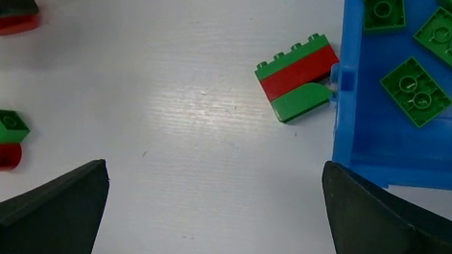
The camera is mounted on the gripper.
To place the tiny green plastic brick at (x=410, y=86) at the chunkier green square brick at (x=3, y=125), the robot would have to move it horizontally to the left in the image.
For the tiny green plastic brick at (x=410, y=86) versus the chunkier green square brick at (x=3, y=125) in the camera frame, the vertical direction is up.
